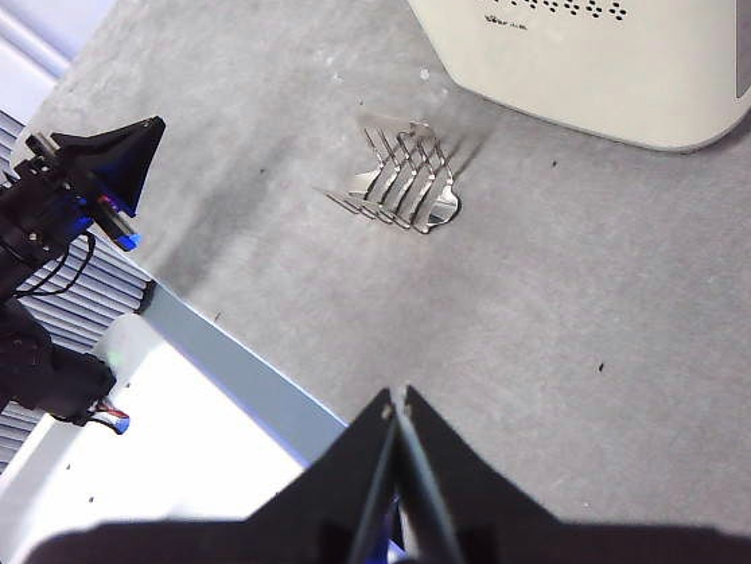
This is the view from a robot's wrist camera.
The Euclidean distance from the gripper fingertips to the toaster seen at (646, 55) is 300mm.
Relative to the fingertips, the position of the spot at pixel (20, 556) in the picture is lower.
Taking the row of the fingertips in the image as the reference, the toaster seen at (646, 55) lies above it.
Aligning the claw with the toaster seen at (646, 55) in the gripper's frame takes 137mm to the right and 69mm up.
